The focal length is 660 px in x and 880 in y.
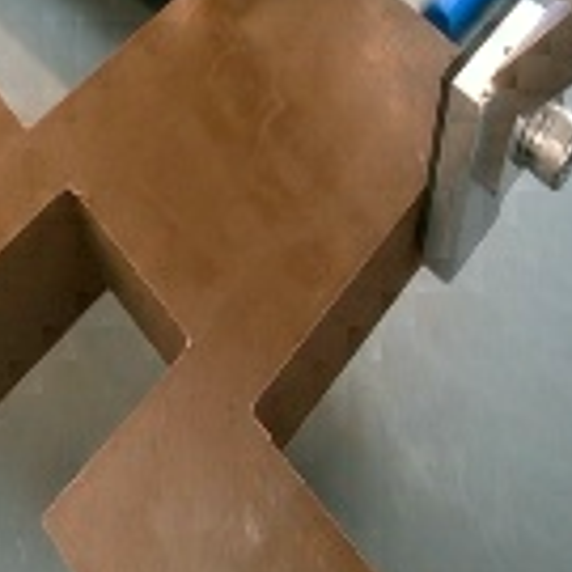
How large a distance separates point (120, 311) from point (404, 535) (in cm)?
9.9

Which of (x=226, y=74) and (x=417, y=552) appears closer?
(x=226, y=74)

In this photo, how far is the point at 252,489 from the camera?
0.107 m

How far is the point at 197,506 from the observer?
106 mm

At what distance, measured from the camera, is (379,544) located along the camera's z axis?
7.15 inches

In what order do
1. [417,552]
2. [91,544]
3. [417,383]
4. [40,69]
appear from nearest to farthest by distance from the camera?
[91,544], [417,552], [417,383], [40,69]

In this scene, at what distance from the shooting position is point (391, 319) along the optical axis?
0.691 feet

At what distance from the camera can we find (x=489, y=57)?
111 millimetres

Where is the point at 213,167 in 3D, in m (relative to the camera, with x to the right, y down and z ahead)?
(-0.014, -0.018, 0.130)

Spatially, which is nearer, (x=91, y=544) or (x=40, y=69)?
(x=91, y=544)

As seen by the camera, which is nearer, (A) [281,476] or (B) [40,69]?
(A) [281,476]

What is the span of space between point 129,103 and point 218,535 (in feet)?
0.227

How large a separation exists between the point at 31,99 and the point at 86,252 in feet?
0.404

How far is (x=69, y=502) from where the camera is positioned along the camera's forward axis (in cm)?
10.7

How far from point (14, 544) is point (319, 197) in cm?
11.4

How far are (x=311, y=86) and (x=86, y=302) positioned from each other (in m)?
0.061

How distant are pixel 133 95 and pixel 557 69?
8.2cm

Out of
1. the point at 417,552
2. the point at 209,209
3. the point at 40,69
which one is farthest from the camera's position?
the point at 40,69

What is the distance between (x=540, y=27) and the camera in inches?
4.17

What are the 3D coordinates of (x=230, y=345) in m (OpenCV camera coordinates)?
(-0.009, 0.008, 0.116)

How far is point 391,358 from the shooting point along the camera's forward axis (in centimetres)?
20.5

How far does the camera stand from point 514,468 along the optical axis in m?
0.192

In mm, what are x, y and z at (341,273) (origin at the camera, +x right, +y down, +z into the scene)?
(10, -2, 120)
